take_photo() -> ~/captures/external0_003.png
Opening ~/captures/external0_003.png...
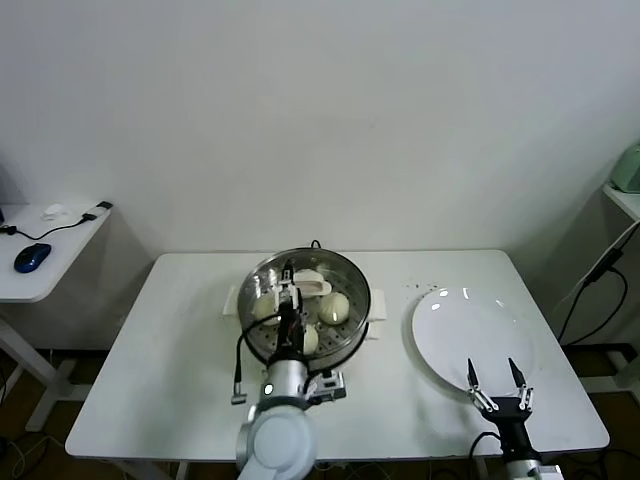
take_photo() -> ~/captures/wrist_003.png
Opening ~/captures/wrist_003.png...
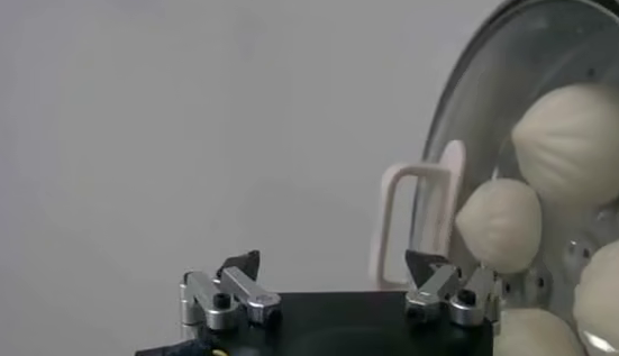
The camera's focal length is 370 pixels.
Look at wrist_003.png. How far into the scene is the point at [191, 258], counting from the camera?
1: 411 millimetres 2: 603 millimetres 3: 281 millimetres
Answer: 2: 603 millimetres
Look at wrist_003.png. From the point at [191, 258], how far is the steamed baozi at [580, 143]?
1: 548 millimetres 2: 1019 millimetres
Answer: 1: 548 millimetres
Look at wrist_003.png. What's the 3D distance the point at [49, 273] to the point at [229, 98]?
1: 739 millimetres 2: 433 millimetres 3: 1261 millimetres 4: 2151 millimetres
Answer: 2: 433 millimetres
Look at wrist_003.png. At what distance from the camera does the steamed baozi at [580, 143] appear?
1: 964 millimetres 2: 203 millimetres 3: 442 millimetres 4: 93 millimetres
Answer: 2: 203 millimetres
